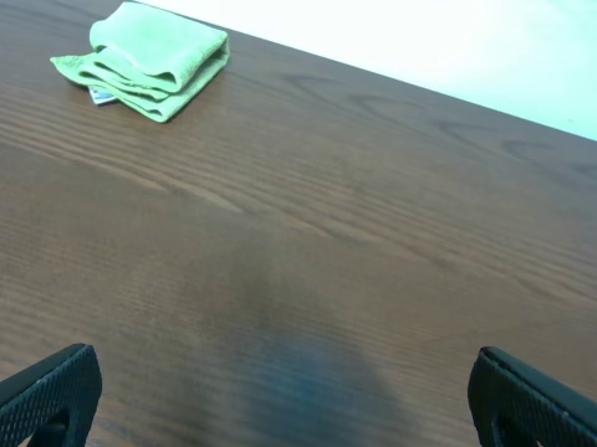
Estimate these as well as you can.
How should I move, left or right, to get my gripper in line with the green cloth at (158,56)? left
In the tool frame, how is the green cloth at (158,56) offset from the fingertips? left by 119 millimetres; up by 48 millimetres; forward by 350 millimetres
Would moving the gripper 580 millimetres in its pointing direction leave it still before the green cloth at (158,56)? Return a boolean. false
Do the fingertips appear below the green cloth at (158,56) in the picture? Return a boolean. true
